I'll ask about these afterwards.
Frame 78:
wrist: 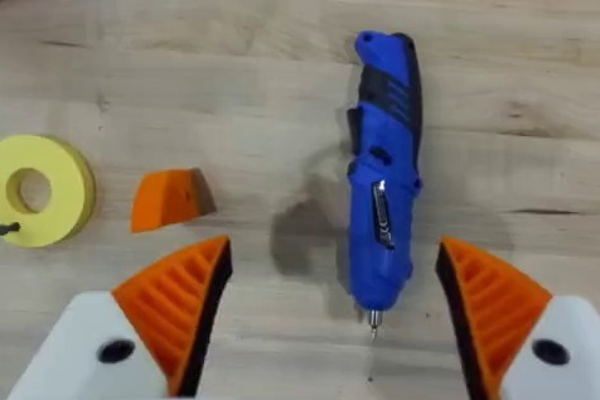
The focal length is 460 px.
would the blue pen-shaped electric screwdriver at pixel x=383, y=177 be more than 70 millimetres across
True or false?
False
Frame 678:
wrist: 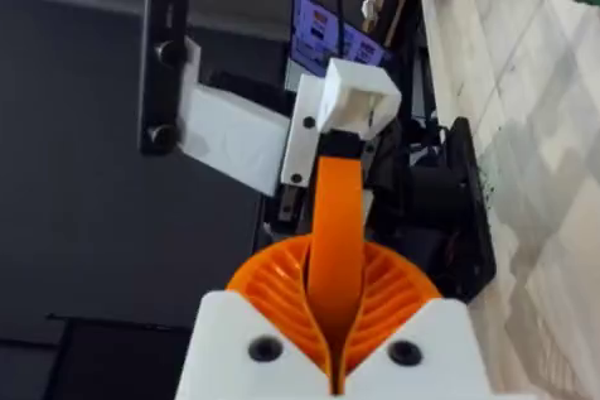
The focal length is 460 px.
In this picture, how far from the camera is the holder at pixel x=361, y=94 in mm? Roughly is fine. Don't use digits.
Two hundred fifty-three millimetres
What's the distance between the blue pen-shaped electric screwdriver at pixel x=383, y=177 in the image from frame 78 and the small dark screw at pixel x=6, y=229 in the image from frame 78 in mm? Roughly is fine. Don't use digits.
Two hundred eighty-nine millimetres
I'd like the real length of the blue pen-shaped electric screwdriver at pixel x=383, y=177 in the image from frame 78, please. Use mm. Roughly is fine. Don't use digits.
Two hundred one millimetres
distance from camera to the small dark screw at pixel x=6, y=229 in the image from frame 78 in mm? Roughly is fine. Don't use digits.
Three hundred fifty-three millimetres
